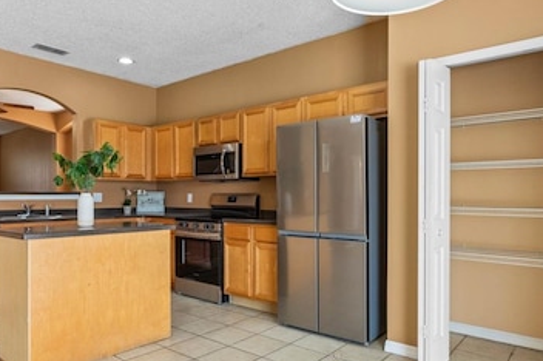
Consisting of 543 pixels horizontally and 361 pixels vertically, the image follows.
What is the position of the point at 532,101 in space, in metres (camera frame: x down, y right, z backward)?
(-0.59, 1.97, -3.15)

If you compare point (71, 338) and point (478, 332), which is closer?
point (71, 338)

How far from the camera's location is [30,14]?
3.66m

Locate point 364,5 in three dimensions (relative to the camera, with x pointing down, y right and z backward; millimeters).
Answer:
(-681, 362, -1625)

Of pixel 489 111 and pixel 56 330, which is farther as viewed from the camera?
pixel 489 111

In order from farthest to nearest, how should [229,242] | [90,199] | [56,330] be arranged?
[229,242]
[90,199]
[56,330]

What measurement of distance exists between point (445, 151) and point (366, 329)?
1.49m

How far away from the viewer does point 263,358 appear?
2901mm

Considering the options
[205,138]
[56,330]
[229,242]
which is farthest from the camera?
[205,138]

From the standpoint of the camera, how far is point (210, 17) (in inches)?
150

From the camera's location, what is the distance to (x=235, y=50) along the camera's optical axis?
468 cm

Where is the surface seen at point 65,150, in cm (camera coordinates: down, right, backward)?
(-38, -269, -520)

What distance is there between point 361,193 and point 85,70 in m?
4.08

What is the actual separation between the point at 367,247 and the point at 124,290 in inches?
75.3

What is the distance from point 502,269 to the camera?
3.22 m

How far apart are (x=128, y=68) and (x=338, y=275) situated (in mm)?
3823

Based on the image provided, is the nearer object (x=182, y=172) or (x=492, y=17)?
(x=492, y=17)

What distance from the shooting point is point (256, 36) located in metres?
4.27

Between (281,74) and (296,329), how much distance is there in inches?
110

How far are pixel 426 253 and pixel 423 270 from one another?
4.7 inches

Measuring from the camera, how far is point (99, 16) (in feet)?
12.2

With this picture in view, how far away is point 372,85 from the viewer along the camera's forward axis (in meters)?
3.70

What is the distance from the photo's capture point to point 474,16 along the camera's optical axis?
2.74m
